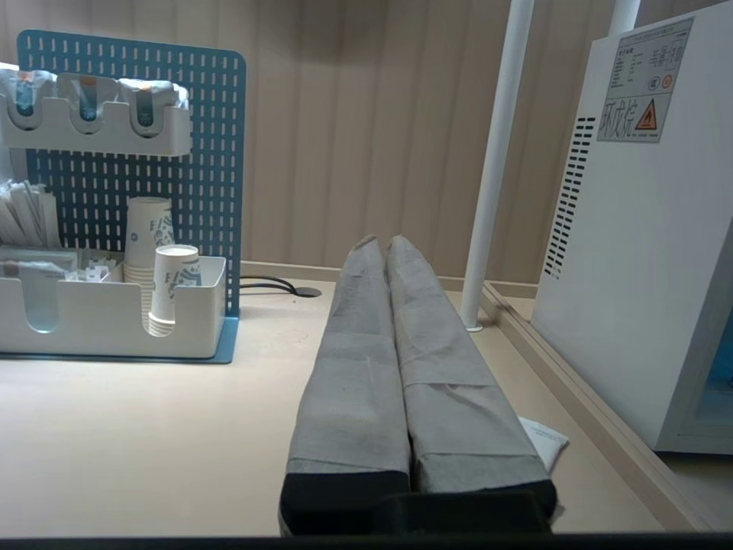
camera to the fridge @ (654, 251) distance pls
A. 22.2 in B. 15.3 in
A.
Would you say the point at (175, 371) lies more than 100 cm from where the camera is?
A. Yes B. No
B.
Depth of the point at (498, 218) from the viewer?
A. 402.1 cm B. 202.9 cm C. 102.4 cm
C.
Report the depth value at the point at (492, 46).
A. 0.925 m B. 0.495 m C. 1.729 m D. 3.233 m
A.
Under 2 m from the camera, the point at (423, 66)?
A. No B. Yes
B.
